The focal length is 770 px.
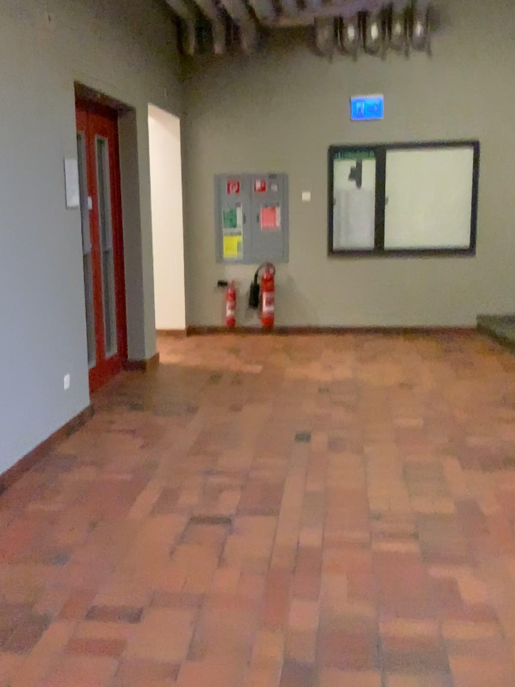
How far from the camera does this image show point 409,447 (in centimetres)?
467

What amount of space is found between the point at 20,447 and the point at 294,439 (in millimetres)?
1653

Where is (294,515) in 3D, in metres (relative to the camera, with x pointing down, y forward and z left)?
(0.81, 3.64, -0.17)

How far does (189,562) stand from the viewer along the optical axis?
316cm

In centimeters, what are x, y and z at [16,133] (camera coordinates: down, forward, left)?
(-108, 392, 124)

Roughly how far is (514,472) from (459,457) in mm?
334

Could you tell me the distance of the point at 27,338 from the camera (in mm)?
4159

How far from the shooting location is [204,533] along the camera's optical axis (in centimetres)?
344

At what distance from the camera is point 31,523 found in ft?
11.6

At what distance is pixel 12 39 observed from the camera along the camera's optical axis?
386cm

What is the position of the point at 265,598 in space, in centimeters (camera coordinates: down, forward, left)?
(94, 287, -3)

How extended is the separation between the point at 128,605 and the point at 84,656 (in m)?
0.34

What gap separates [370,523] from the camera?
3551 millimetres

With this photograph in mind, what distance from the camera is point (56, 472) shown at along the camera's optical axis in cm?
419

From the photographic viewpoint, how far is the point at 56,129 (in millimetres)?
4507

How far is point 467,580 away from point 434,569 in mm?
137
